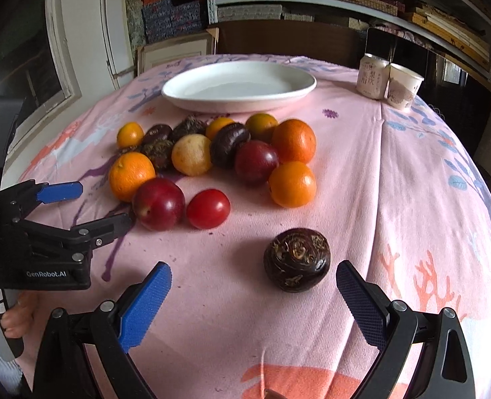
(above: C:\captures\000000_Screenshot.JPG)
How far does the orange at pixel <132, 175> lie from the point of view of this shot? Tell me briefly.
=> About 15.4 cm.
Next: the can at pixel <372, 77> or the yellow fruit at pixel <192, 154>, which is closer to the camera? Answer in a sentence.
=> The yellow fruit is closer to the camera.
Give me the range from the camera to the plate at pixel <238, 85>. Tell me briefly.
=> Estimated at 34.5 cm.
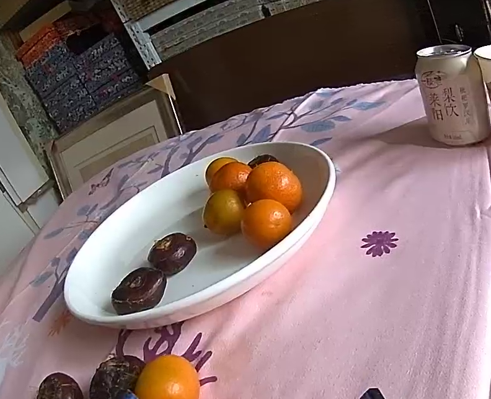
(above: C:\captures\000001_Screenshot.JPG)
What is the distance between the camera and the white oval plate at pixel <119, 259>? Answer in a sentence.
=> The white oval plate at pixel <119, 259> sits about 37.2 cm away.
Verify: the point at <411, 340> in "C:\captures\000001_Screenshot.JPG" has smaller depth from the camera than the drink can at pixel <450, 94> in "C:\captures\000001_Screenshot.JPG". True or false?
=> true
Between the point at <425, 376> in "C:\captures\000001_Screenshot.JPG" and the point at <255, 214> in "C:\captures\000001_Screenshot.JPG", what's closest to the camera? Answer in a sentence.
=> It's the point at <425, 376> in "C:\captures\000001_Screenshot.JPG".
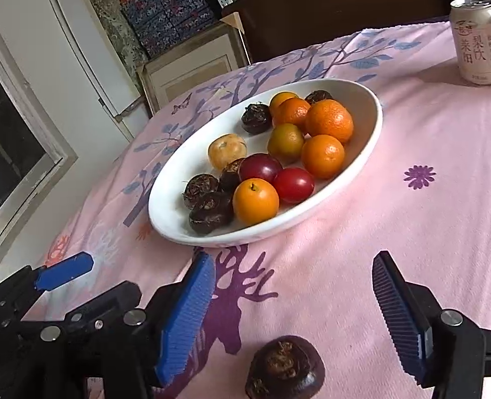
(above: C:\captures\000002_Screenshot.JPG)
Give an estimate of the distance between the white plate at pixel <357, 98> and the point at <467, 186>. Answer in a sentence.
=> They're about 15.4 cm apart.
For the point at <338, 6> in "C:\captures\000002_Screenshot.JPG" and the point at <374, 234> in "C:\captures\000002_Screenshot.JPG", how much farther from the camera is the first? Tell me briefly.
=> By about 72.0 cm.
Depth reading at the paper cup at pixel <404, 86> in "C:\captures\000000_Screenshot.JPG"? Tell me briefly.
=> Looks like 25.1 cm.
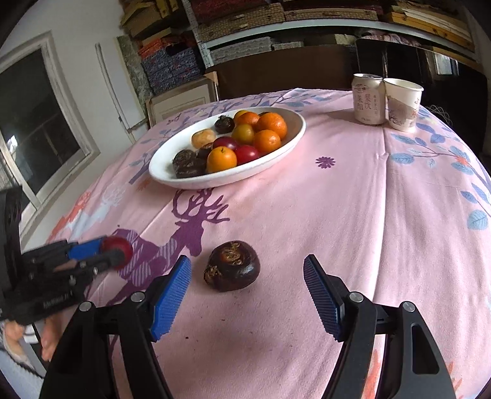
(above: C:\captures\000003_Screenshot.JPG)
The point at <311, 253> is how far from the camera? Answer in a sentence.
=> The point at <311, 253> sits about 15.1 cm away.
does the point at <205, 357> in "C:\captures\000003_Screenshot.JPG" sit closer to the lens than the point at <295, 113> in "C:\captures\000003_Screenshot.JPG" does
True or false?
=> true
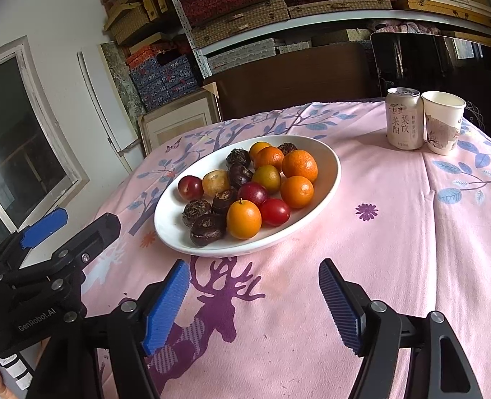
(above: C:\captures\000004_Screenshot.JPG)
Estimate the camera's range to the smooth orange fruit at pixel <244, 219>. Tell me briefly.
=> Close to 21.4 cm.
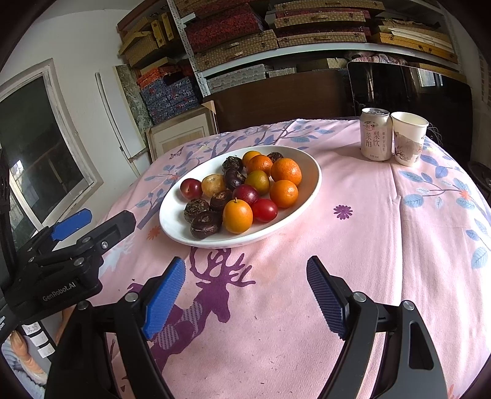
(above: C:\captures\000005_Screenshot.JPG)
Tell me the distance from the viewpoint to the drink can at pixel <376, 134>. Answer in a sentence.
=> The drink can at pixel <376, 134> sits about 24.7 cm away.
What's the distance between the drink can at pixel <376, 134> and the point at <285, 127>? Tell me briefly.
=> Roughly 28.6 cm in a straight line.
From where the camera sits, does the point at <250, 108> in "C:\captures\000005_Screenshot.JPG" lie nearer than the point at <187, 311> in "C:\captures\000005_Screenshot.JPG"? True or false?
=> false
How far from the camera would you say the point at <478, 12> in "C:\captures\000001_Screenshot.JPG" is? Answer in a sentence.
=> I'd say 86.6 cm.
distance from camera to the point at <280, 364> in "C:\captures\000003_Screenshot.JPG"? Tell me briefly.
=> Roughly 9.2 cm from the viewpoint.
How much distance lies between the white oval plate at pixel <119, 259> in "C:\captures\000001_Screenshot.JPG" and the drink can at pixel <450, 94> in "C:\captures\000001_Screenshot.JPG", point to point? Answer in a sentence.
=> My estimate is 35.3 cm.
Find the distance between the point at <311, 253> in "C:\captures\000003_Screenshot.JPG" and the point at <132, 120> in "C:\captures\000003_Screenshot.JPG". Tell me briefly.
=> Around 163.9 cm.
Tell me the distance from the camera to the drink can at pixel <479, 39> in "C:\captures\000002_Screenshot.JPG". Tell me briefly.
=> Roughly 20.5 cm from the viewpoint.
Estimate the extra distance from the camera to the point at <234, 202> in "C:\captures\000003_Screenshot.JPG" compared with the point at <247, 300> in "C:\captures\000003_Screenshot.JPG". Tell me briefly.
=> About 8.7 cm.
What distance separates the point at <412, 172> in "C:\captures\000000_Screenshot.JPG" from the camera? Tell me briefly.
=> Looks like 17.7 cm.
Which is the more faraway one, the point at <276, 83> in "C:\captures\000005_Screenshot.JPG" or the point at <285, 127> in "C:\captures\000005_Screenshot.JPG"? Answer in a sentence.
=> The point at <276, 83> in "C:\captures\000005_Screenshot.JPG" is more distant.
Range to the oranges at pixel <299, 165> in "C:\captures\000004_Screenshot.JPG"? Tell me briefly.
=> Somewhere near 25.2 cm.
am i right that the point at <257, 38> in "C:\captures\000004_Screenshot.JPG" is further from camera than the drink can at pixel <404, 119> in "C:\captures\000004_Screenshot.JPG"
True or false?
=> true
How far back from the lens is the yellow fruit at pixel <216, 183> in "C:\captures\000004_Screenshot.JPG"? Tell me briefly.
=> Looks like 30.2 cm.
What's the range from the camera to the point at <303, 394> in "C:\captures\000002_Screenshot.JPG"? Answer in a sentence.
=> I'd say 13.5 cm.
